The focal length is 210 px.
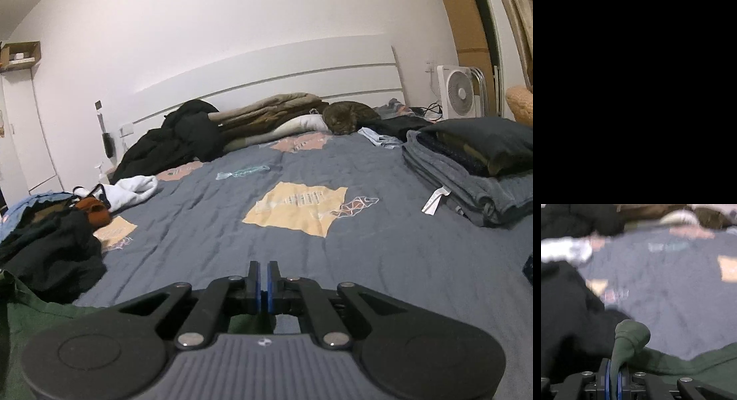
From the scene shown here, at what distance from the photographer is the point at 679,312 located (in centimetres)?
40.6

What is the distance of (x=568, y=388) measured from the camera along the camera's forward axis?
85mm

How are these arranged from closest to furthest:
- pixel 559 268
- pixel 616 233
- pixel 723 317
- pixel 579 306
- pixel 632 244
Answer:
pixel 579 306, pixel 559 268, pixel 723 317, pixel 632 244, pixel 616 233

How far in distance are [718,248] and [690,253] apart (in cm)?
15.6

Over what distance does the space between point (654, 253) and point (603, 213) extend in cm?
41.9

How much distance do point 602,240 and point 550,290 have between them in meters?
0.73

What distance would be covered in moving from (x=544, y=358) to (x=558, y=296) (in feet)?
0.30

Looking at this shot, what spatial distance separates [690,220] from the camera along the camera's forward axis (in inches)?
46.11

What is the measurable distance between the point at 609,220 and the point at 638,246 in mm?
288

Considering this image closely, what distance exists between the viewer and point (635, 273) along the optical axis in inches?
23.06

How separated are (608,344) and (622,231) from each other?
2.904 feet

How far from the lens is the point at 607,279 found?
1.838 ft

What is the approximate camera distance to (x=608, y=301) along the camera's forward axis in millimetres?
454

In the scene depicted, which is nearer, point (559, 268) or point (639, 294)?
point (559, 268)

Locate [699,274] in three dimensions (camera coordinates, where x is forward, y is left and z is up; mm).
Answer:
(565, -165, 74)

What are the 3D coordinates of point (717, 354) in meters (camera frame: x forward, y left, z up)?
(0.278, -0.110, -0.072)

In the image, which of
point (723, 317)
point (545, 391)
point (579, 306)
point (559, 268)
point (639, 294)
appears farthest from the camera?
point (639, 294)

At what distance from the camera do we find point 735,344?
0.981 ft

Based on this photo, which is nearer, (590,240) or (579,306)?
(579,306)

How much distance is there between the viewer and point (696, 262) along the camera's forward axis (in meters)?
0.65

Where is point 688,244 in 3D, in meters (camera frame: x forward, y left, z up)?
(0.816, -0.198, 0.227)

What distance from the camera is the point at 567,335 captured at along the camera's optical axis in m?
0.20
